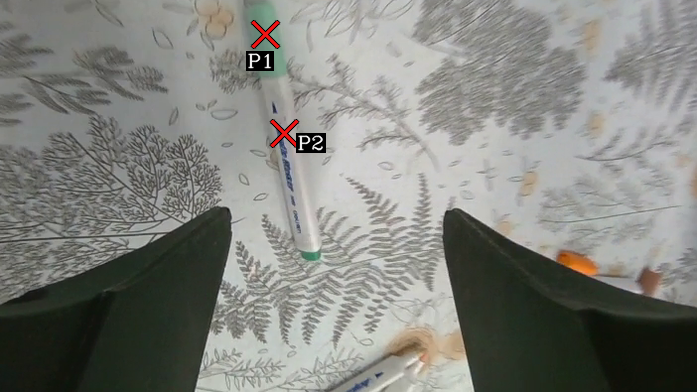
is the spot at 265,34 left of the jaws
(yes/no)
yes

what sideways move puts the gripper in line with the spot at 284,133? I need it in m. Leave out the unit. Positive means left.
0.024

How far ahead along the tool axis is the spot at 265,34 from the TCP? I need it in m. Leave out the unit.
0.074

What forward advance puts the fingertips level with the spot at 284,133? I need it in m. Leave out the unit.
0.053

